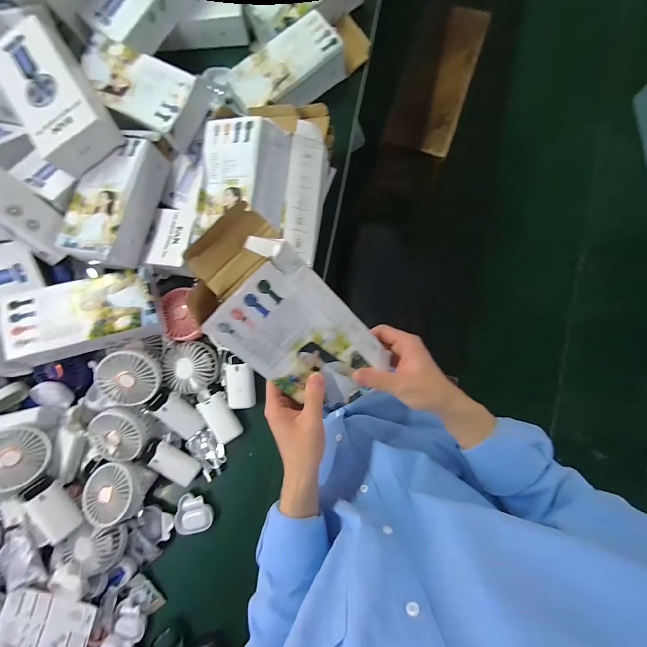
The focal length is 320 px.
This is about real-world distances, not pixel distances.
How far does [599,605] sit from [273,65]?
718 millimetres

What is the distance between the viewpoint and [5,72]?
0.43 m

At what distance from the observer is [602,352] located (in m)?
1.45

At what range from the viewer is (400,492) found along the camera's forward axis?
401 millimetres

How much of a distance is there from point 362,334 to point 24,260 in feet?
1.86

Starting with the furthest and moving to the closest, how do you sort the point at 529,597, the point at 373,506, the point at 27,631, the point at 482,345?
the point at 482,345 > the point at 27,631 > the point at 373,506 > the point at 529,597

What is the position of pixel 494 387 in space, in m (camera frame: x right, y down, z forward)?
(0.679, 0.253, 1.260)

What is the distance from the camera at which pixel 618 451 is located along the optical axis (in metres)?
1.21

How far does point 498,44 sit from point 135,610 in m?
1.72

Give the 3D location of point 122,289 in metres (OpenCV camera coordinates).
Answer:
(-0.305, -0.051, 0.477)

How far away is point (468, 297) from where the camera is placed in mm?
1323

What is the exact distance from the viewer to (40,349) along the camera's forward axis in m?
0.43

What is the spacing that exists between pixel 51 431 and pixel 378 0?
0.93m

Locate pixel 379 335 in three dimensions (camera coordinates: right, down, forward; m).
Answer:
(0.070, 0.015, 0.394)

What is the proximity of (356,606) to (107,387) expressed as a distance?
0.45m

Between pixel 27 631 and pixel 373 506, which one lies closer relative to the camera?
pixel 373 506

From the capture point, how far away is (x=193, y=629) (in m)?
0.52

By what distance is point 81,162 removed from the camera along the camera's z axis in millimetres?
460

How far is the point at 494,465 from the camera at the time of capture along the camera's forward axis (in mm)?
397

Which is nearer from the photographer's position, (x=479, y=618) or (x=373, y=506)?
(x=479, y=618)

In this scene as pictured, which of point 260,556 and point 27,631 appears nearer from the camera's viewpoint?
point 260,556

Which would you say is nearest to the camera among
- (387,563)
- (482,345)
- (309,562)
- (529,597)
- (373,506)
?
(529,597)

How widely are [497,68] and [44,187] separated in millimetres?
1336
